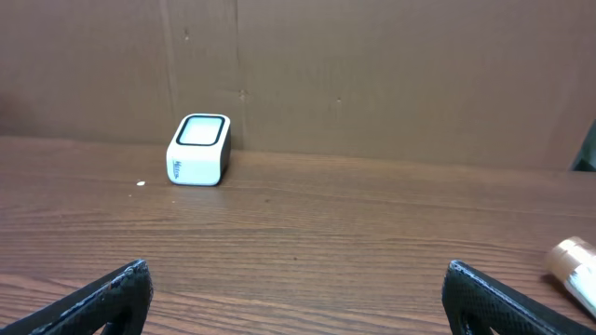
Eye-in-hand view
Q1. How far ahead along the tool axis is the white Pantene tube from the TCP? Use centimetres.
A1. 17.5

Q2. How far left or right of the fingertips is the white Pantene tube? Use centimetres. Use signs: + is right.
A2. 28.7

